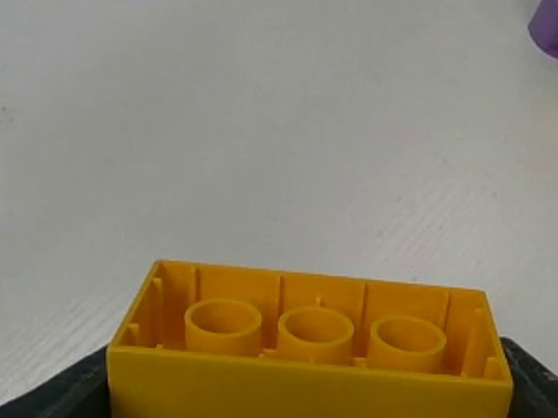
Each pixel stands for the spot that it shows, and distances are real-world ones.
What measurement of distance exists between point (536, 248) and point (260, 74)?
0.469ft

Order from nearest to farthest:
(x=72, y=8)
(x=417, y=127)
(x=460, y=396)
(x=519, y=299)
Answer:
(x=460, y=396), (x=519, y=299), (x=417, y=127), (x=72, y=8)

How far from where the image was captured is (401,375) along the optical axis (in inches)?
4.33

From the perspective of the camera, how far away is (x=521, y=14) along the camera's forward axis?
0.347m

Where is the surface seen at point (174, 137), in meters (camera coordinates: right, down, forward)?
(-0.044, -0.030, 0.327)

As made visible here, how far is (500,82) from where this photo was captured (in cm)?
33.5

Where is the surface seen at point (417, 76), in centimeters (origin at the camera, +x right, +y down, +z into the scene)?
(6.3, -5.9, 33.6)

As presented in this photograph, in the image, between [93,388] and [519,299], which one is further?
[519,299]

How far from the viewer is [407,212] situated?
313 millimetres

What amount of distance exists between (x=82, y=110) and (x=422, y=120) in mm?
149

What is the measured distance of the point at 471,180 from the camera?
31.8cm

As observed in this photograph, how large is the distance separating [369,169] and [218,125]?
0.224 feet

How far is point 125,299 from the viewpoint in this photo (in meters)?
0.302

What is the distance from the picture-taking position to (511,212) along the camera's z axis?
0.313 m

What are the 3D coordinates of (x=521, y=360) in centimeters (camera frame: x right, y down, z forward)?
(4.2, 2.6, 12.5)

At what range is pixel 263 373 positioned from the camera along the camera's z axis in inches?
4.37

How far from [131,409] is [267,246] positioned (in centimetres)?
19.5

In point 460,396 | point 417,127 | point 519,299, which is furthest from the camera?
point 417,127

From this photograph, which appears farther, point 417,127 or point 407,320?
point 417,127

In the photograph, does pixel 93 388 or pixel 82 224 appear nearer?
pixel 93 388

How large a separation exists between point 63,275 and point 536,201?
0.661 ft

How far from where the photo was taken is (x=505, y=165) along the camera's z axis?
32.1cm

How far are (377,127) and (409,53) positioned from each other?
0.132 ft
